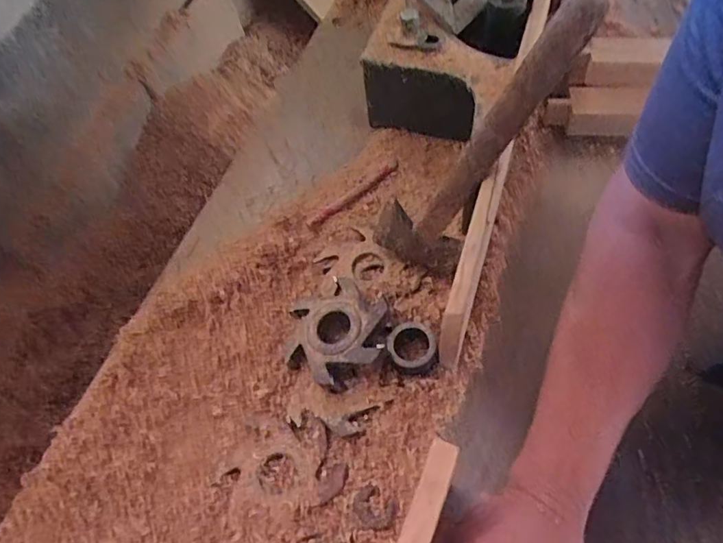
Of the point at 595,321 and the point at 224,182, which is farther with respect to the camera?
the point at 224,182

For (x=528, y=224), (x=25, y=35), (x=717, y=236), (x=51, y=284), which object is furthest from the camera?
(x=51, y=284)

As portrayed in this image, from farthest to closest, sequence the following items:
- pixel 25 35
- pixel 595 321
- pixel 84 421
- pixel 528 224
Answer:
pixel 25 35 > pixel 528 224 > pixel 84 421 > pixel 595 321

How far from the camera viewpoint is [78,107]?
1149 millimetres

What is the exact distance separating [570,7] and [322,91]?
436 mm

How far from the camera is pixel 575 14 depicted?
16.32 inches

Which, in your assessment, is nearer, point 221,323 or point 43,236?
point 221,323

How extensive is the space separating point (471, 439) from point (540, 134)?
0.39 m

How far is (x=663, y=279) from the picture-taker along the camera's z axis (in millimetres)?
381

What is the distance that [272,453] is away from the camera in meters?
0.50

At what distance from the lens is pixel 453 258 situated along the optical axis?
57.0 cm

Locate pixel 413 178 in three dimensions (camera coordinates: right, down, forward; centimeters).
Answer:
(6.4, -11.5, 66.3)

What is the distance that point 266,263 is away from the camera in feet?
1.98

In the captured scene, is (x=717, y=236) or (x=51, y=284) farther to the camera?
(x=51, y=284)

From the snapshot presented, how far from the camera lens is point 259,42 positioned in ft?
4.63

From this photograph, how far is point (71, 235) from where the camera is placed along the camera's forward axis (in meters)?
1.16

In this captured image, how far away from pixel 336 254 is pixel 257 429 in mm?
204

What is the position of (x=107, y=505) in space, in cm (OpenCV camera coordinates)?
(-22.6, 20.9, 48.6)

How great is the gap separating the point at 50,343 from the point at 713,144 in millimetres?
1142

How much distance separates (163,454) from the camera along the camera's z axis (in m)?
0.52

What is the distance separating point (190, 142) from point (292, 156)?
0.71 metres

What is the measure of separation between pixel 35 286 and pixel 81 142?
1.052 feet

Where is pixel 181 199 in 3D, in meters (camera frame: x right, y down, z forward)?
(-0.434, -0.175, 1.315)
